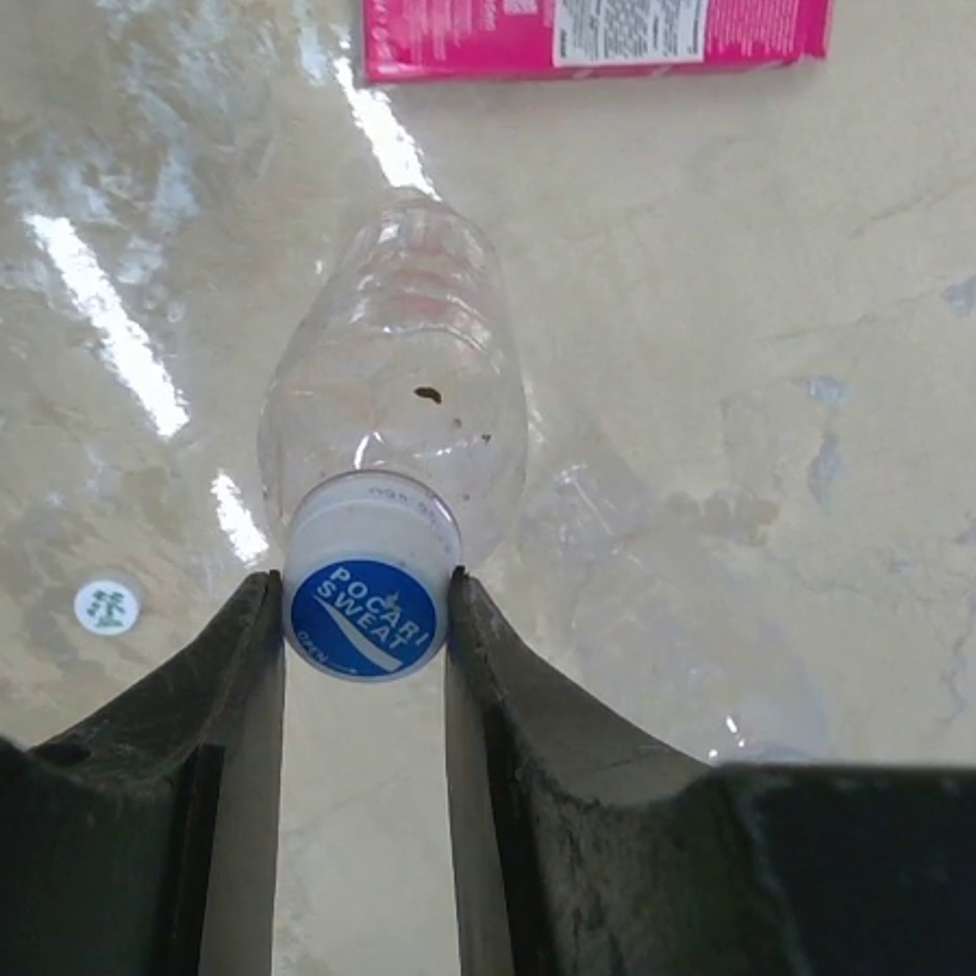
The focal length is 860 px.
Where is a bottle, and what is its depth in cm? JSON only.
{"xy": [392, 422], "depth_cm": 17.6}
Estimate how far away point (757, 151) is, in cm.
34.5
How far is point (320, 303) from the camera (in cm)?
35.1
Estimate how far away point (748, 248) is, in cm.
36.0
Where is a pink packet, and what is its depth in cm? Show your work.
Pixel: (735, 7)
Endpoints: (365, 26), (828, 6)
Span in the image = √((828 - 365)² + (26 - 6)²) = 463 px
True span ≈ 16.5 cm
Depth = focal length · true span / span in the image = 860 · 16.5 / 463 = 30.6 cm
